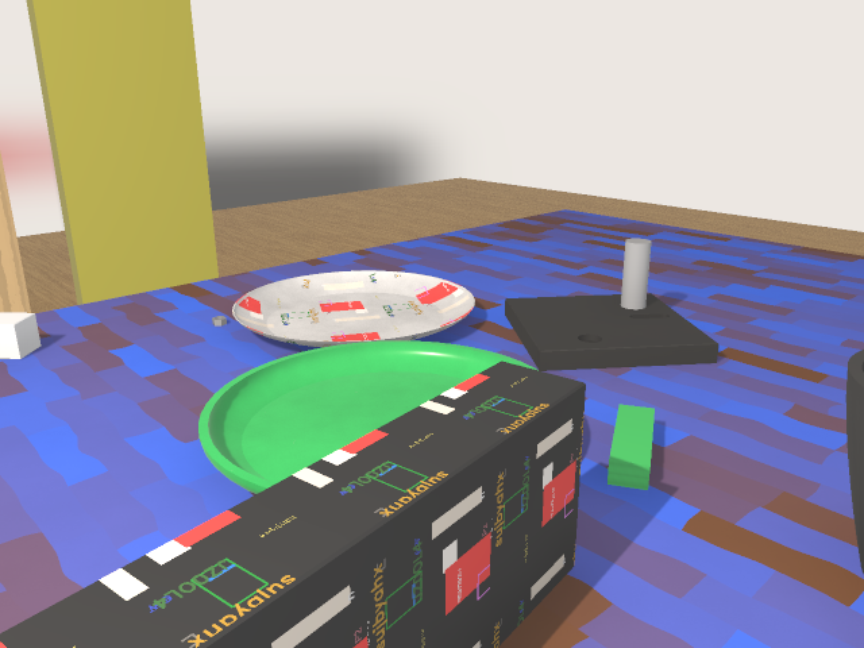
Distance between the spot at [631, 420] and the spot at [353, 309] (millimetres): 282
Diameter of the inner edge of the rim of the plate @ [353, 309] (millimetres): 185
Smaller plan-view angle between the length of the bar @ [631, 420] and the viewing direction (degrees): 18
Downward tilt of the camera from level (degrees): 19
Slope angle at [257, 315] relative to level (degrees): 23
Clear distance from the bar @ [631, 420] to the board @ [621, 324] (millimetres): 83
